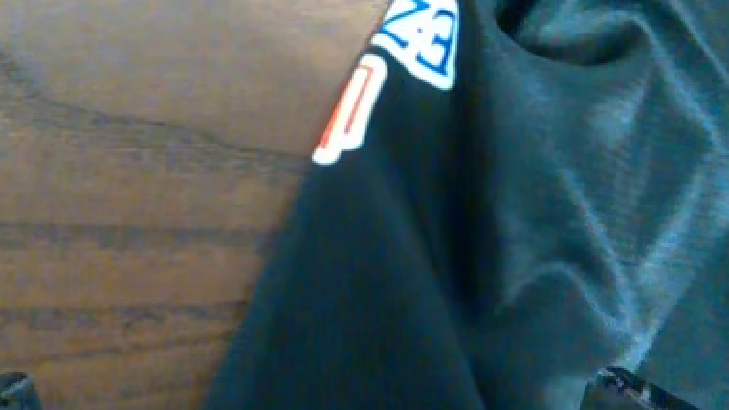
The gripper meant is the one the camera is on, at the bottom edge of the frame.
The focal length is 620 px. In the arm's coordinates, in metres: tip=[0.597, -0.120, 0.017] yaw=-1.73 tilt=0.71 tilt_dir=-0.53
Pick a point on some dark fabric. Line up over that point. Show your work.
Dark fabric: at (626, 207)
Going straight down, the gripper lands at: (276, 387)
Offset right in the picture: about 0.078 m
Offset up in the picture: about 0.037 m
Picture right, in the arm's axes = (cos(yaw), sin(yaw)) = (cos(-1.73), sin(-1.73)) = (-0.159, -0.987)
Picture up, in the arm's axes = (-sin(yaw), cos(yaw)) = (0.987, -0.159)
Move = offset right * picture right + offset up * picture up = 0.078 * (-0.159, -0.987) + 0.037 * (0.987, -0.159) = (0.024, -0.083) m
Goal = tip + move = (0.597, -0.120) + (0.024, -0.083) = (0.621, -0.203) m
Distance to move = sqrt(0.024^2 + (-0.083)^2) = 0.086 m
Lined up to begin with (within 0.02 m)? 0.086 >= 0.02, so no
